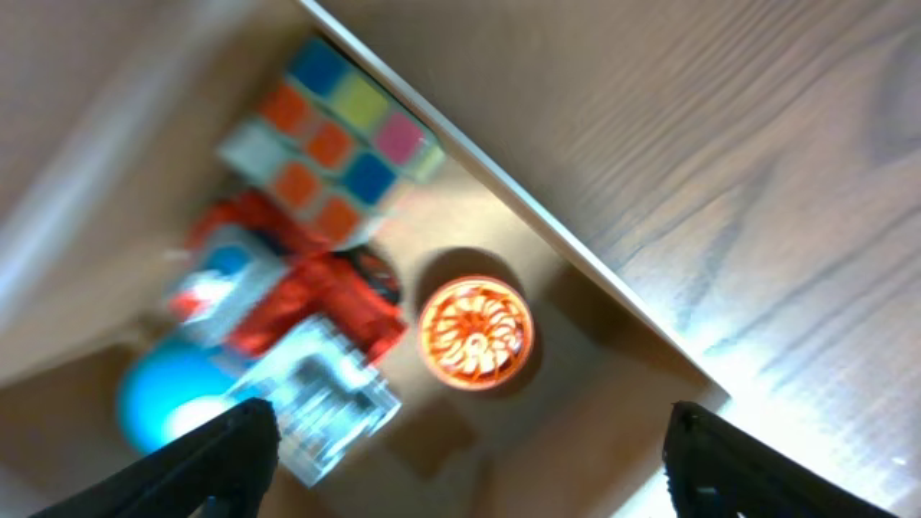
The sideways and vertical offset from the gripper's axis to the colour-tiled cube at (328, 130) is 48 mm to the left and 41 mm up.
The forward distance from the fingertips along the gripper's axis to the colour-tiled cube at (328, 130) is 98 mm.
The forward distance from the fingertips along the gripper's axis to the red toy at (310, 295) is 77 mm.
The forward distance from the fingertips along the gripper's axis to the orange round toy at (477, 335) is 105 mm.
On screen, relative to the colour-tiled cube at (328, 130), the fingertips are lower.
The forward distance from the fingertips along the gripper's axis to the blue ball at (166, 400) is 68 mm.
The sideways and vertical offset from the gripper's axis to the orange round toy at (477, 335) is 6 mm to the right and 52 mm down.
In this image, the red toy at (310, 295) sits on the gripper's left.
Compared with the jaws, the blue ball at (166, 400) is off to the left.
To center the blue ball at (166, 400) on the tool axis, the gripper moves 116 mm to the left and 57 mm down.
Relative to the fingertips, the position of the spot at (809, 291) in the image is higher.
